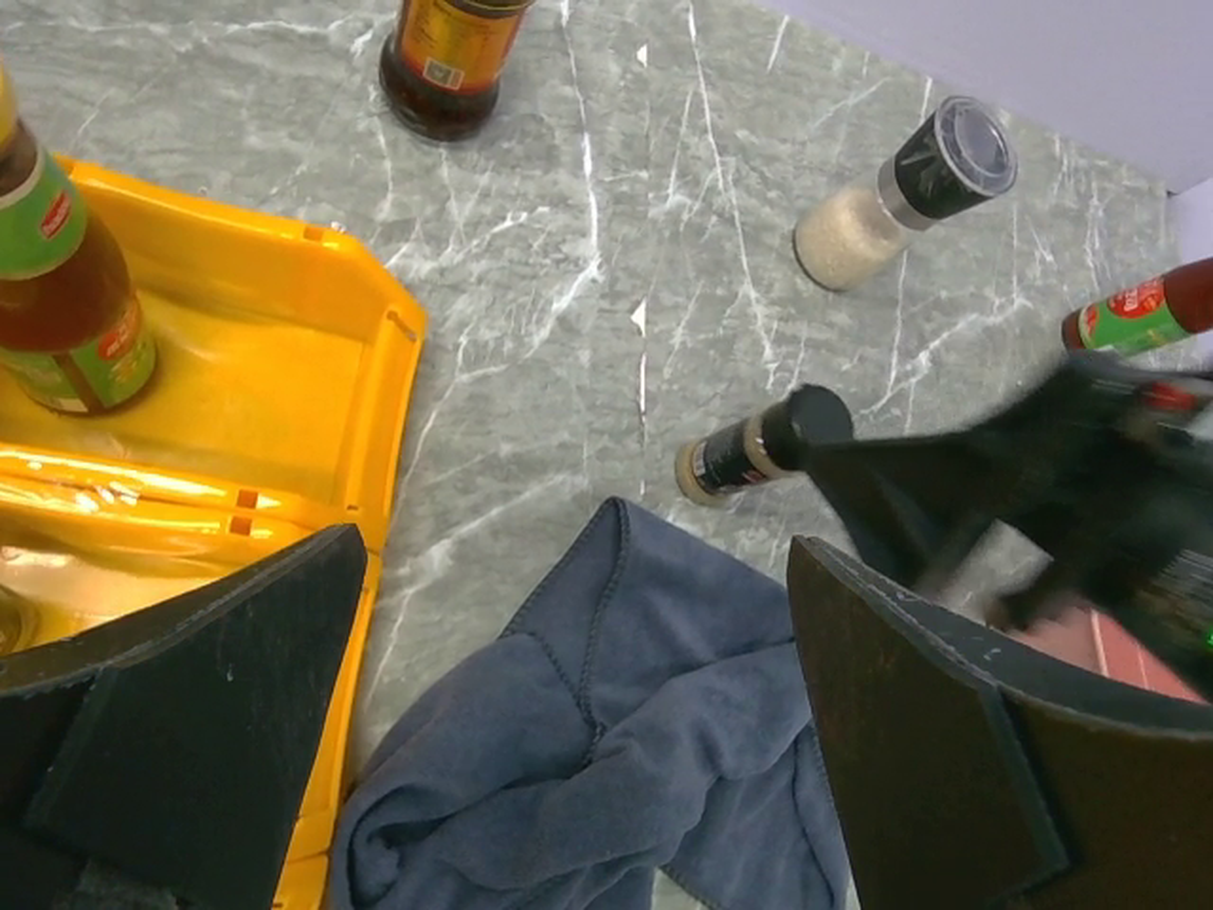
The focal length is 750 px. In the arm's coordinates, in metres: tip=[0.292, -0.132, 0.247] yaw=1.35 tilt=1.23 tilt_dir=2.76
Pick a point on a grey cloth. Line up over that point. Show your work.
Grey cloth: at (626, 738)
Spot straight below the gripper: (383, 629)
Error right in the picture ≈ 0.106 m
Error up in the picture ≈ -0.046 m
Picture right, in the arm's axes = (cos(yaw), sin(yaw)) = (cos(1.35), sin(1.35)) = (0.219, 0.976)
Picture up, in the arm's axes = (-sin(yaw), cos(yaw)) = (-0.976, 0.219)
Move = error right · picture right + error up · picture up = 0.106 · (0.219, 0.976) + (-0.046) · (-0.976, 0.219) = (0.068, 0.093) m
New position = tip + move = (0.292, -0.132) + (0.068, 0.093) = (0.360, -0.039) m
Distance to move = √(0.068² + 0.093²) = 0.115 m
Lined up to begin with (within 0.02 m)? 0.115 ≥ 0.02, so no
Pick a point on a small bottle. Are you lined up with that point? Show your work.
Small bottle: at (958, 162)
Spot straight below the gripper: (383, 629)
Error right in the picture ≈ 0.255 m
Error up in the picture ≈ 0.252 m
Picture right, in the arm's axes = (cos(yaw), sin(yaw)) = (cos(1.35), sin(1.35)) = (0.219, 0.976)
Picture up, in the arm's axes = (-sin(yaw), cos(yaw)) = (-0.976, 0.219)
Move = error right · picture right + error up · picture up = 0.255 · (0.219, 0.976) + 0.252 · (-0.976, 0.219) = (-0.190, 0.304) m
New position = tip + move = (0.292, -0.132) + (-0.190, 0.304) = (0.102, 0.172) m
Distance to move = √((-0.190)² + 0.304²) = 0.358 m
Lined up (within 0.02 m)? 0.358 ≥ 0.02, so no
